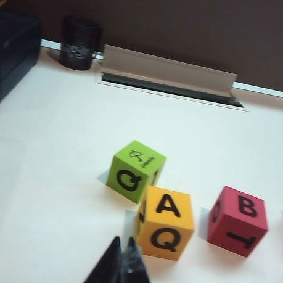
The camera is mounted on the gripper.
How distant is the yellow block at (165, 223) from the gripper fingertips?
18 cm
